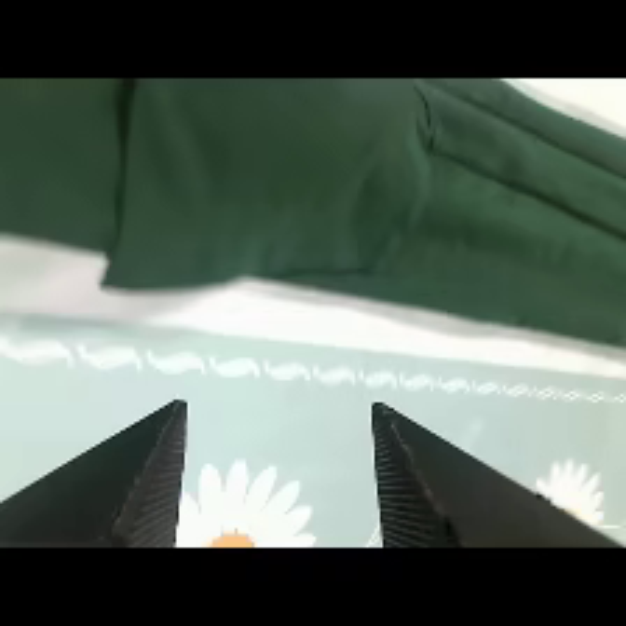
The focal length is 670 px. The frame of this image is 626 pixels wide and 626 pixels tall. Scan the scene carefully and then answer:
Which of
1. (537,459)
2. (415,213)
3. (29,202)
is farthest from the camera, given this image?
(537,459)

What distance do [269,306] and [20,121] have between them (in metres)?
0.155

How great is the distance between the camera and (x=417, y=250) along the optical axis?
405 millimetres

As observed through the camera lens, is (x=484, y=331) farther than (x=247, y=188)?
Yes

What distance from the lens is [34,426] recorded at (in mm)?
313

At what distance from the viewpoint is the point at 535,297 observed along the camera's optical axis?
0.473m

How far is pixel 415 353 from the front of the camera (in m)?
0.438

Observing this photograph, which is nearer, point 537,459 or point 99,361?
point 99,361

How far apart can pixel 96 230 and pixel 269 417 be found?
14.4 cm

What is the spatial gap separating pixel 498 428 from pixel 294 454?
179 millimetres

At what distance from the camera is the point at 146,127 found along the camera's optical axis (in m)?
0.315

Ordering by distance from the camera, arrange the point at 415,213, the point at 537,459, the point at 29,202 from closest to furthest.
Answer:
the point at 29,202
the point at 415,213
the point at 537,459

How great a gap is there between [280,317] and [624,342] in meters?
0.335

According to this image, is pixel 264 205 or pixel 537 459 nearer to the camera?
pixel 264 205

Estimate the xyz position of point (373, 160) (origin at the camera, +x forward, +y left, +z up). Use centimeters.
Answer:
(37.0, -4.5, 9.0)

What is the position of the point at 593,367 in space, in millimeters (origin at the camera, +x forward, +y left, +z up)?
(548, -246, -36)

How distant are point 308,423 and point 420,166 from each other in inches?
6.46

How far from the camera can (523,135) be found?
432 millimetres

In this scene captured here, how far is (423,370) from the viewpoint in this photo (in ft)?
1.458

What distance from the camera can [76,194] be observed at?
306 mm

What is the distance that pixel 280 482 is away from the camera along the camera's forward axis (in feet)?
1.292

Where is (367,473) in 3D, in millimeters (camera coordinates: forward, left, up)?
(430, -48, -96)
